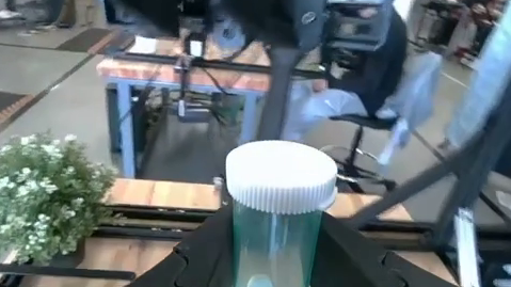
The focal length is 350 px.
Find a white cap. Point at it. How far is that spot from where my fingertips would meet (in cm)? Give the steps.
Where the fingertips would meet: at (275, 224), depth: about 11.0 cm
White cap: at (280, 172), depth: about 9.3 cm
Ahead = object depth - fingertip depth = 9.3 - 11.0 = -1.7 cm
Right of the fingertips: about 0.0 cm
Down from the fingertips: about -1.7 cm
Distance = sqrt(ahead^2 + right^2 + down^2) = sqrt((-1.7)^2 + 0.0^2 + (-1.7)^2) = 2.4 cm
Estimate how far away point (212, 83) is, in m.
1.519
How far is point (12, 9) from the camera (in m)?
4.876
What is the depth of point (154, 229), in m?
0.623
